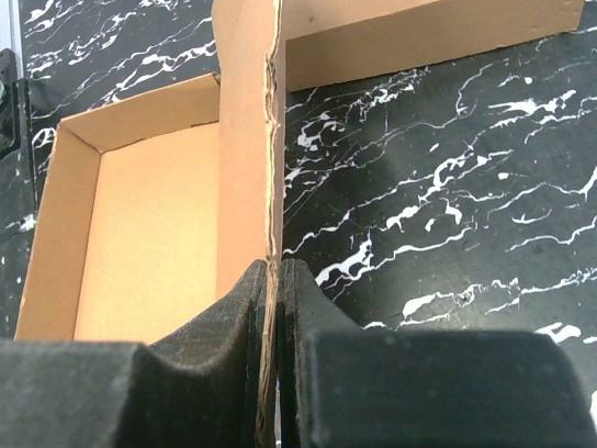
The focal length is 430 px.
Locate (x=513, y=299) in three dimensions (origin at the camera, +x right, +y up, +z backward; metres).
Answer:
(0.151, -0.053, -0.302)

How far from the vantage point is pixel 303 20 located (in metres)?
0.379

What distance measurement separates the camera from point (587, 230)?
0.302m

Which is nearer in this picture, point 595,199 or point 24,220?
point 595,199

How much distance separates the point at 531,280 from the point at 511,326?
0.036m

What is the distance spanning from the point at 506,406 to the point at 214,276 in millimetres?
367

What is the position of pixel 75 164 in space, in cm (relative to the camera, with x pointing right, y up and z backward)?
(-23.4, 6.3, -45.0)

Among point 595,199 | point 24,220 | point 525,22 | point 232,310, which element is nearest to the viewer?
point 232,310

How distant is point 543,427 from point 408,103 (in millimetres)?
384

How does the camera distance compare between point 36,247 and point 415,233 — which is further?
point 36,247

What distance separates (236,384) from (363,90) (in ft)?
1.217

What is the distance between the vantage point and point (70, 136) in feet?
1.477

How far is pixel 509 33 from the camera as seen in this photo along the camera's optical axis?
0.360 metres

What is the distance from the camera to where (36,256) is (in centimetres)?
39.1

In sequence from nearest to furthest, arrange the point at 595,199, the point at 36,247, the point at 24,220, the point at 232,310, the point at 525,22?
the point at 232,310, the point at 595,199, the point at 525,22, the point at 36,247, the point at 24,220

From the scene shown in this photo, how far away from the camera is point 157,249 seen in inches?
16.37

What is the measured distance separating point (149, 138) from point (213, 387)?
0.454 m

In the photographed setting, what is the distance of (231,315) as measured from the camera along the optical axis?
93 mm

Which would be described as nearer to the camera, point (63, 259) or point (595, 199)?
point (595, 199)

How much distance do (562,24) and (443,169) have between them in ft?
0.515

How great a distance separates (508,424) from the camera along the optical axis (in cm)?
3.0

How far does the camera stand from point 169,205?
42.9 centimetres

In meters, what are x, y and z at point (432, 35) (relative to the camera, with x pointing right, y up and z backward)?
(0.115, 0.161, -0.364)
